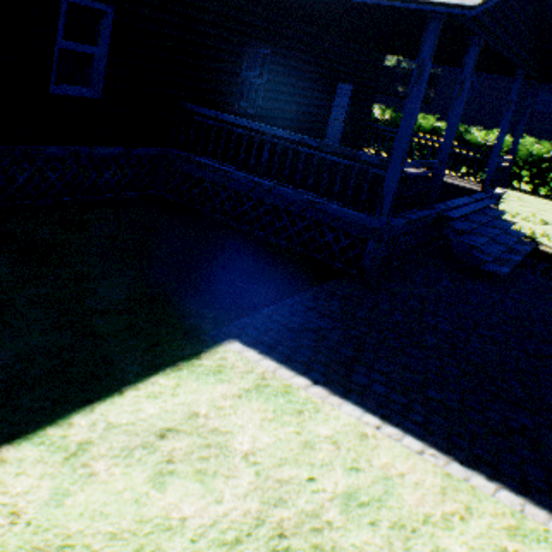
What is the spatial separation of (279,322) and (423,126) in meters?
25.4

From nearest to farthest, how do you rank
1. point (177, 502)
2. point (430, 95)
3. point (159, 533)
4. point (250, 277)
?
point (159, 533) < point (177, 502) < point (250, 277) < point (430, 95)

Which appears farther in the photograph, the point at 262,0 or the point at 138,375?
the point at 262,0

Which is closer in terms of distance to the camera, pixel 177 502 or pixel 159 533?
pixel 159 533

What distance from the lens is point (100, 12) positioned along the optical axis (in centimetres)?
1151

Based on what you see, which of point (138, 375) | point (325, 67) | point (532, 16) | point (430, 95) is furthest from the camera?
point (430, 95)

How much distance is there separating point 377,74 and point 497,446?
15.3m

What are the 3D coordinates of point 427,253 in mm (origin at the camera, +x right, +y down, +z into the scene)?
(3239, -573, 11995)

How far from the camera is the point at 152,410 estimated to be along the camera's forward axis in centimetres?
502

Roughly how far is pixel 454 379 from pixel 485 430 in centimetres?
96

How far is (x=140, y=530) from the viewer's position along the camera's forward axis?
12.7 ft

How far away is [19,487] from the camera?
155 inches

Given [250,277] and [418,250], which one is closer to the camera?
[250,277]

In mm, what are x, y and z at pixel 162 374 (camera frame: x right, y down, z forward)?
(-1112, 899, 5555)

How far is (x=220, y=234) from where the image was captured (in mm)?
10055

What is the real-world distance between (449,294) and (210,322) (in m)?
4.79

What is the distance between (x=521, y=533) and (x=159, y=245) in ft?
20.1

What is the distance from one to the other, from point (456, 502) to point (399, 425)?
946 mm

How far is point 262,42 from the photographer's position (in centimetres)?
1245

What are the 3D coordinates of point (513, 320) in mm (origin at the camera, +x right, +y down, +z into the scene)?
(3820, 634, 9228)

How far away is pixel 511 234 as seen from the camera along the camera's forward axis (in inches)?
554

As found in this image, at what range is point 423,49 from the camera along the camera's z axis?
804 centimetres

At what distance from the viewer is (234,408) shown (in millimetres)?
5320
